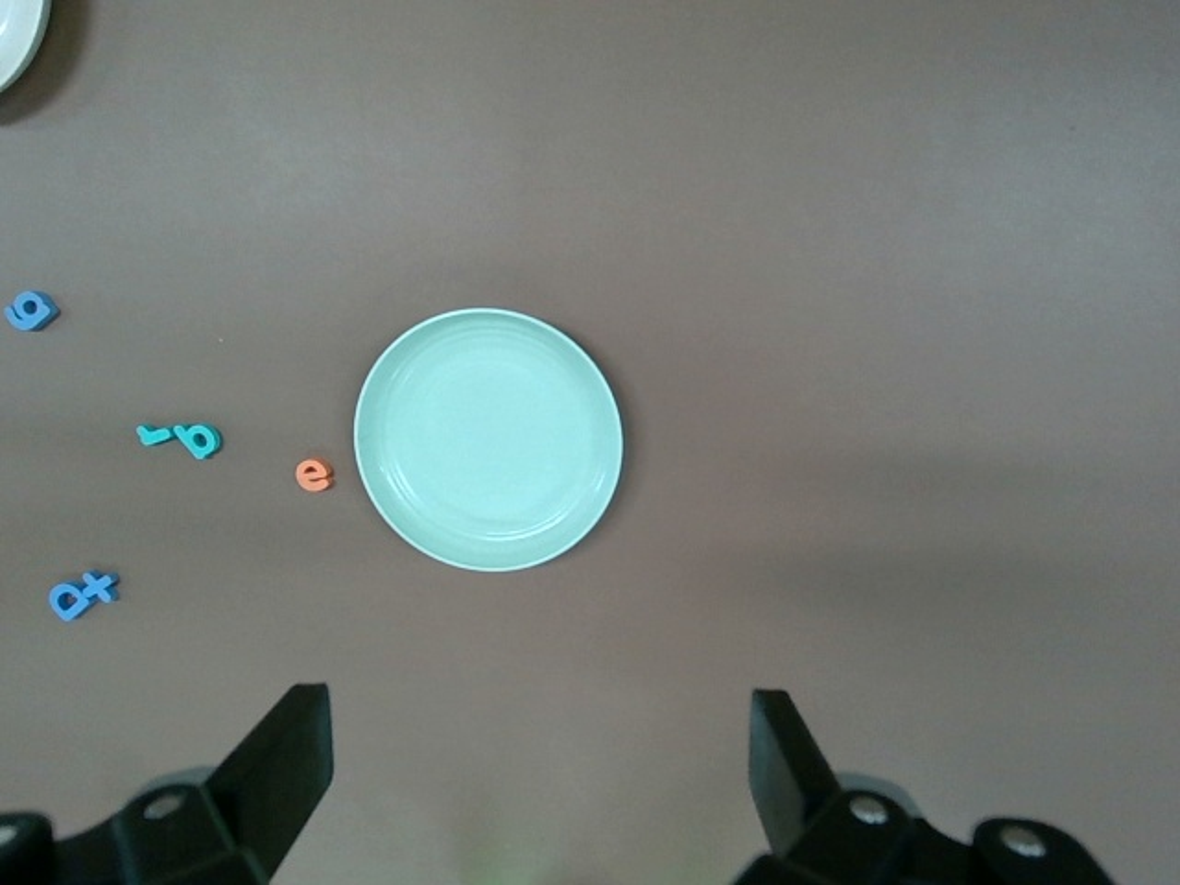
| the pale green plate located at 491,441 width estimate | 20 cm |
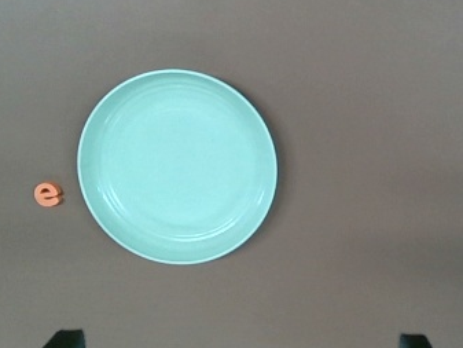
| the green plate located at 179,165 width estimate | 20 cm |
